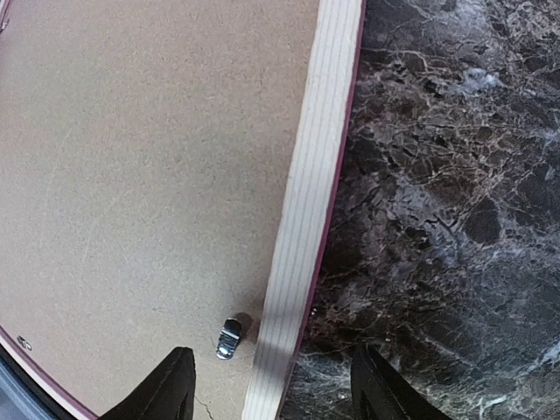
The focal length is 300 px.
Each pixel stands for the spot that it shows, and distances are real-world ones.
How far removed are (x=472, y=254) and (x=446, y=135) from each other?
0.149ft

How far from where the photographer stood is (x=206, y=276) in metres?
0.117

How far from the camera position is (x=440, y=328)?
10.0cm

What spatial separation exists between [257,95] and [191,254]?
0.220 feet

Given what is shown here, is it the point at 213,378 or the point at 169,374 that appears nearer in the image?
the point at 169,374

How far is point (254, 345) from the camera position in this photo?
115 millimetres

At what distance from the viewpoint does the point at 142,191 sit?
0.398ft

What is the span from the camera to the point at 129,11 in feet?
0.387

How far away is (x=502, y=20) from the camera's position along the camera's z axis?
0.264ft

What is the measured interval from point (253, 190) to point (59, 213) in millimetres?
119

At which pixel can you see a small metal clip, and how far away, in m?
(229,338), 0.111 m

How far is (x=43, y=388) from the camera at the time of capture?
182 mm

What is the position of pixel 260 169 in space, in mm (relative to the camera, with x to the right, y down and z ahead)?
(-4, -15, 107)

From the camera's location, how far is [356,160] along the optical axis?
0.105 m

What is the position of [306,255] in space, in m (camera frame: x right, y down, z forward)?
(0.012, 0.015, 0.102)

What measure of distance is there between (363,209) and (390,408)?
6.8 cm

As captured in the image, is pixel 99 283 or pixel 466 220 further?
pixel 99 283

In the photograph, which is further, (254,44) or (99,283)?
(99,283)
